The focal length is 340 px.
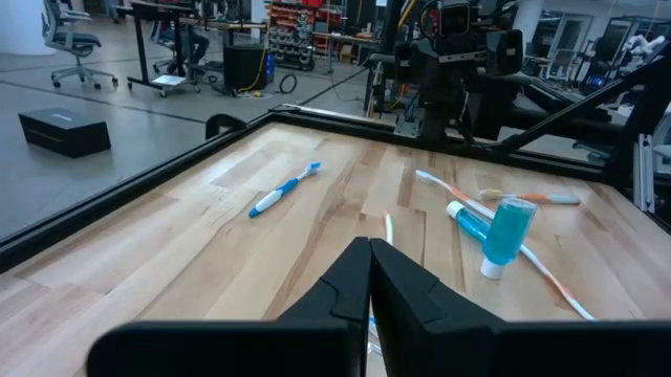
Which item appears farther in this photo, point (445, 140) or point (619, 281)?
point (445, 140)

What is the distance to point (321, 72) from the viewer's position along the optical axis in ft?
12.279

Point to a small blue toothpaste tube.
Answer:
[505, 236]

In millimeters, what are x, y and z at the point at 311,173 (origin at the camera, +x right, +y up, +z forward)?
(-32, 22, 414)

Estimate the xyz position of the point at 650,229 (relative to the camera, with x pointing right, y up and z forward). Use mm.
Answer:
(357, -44, 384)

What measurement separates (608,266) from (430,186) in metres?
0.191

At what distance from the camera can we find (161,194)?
0.348 m

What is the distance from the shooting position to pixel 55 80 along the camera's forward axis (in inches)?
104.63

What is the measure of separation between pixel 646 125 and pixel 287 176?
60.3cm

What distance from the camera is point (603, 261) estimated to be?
0.330 m

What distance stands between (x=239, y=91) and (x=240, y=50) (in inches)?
14.85

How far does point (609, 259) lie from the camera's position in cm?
33.3

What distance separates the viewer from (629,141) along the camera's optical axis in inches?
22.37

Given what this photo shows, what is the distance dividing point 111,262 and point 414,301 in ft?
0.932

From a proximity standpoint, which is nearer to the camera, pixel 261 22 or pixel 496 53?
pixel 496 53

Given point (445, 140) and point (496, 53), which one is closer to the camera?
point (496, 53)

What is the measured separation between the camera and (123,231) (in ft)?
0.975

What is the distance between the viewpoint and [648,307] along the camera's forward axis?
284 millimetres
